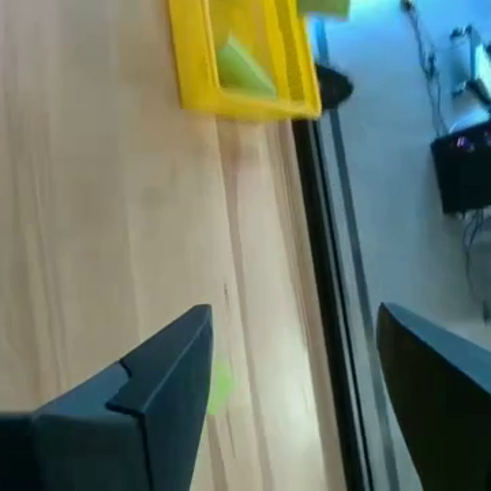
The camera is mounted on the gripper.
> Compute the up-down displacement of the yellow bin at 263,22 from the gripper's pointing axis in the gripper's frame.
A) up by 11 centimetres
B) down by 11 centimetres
A)
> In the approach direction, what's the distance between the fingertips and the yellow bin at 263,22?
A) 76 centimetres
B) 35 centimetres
B)
